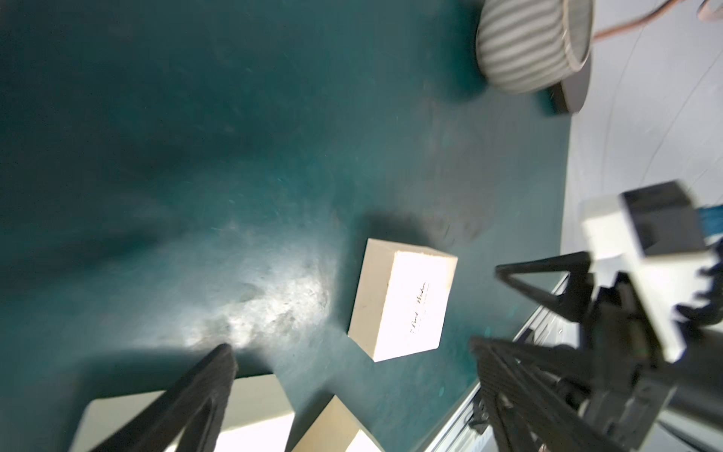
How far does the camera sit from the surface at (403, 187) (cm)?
about 21.1 cm

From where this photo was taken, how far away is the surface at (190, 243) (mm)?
about 127 mm

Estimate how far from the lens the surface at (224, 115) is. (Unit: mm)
about 128 mm

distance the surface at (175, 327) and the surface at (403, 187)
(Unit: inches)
about 6.8 in

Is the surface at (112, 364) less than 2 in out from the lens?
nope

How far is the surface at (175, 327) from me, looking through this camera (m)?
about 0.128 m

